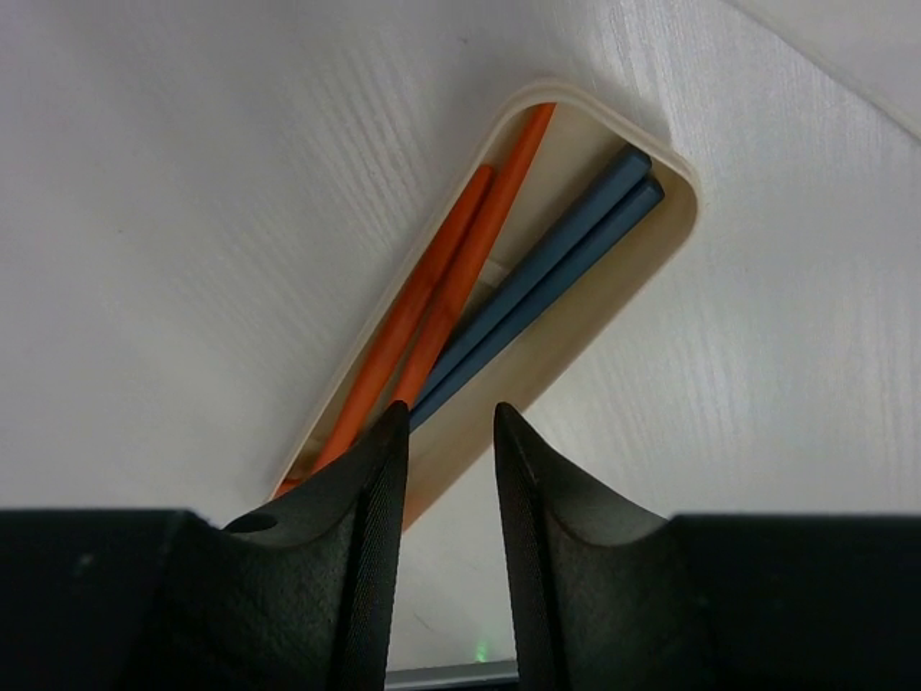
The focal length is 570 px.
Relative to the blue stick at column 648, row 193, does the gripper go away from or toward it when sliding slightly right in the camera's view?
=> toward
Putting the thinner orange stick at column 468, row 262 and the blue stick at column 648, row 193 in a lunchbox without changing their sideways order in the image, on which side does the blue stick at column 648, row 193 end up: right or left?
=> right
